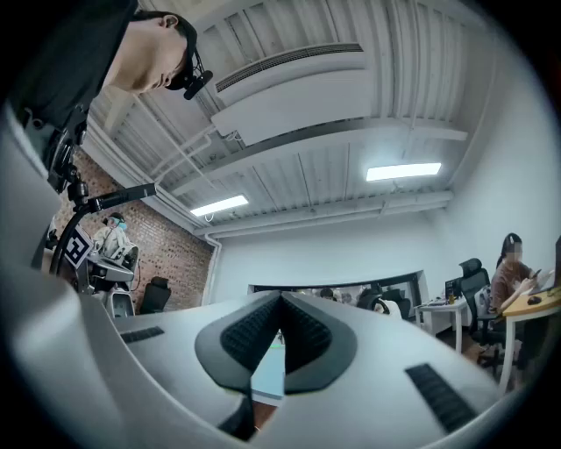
Operator: Can you tell if the spot at pixel (188, 265) is more than 1 metre away from the camera?
Robot: yep
Operator: Can you tell if the spot at pixel (378, 147) is more than 2.8 metres away from the camera?
Robot: nope
Operator: Can you tell if the spot at pixel (195, 201) is more than 1 metre away from the camera?
Robot: yep
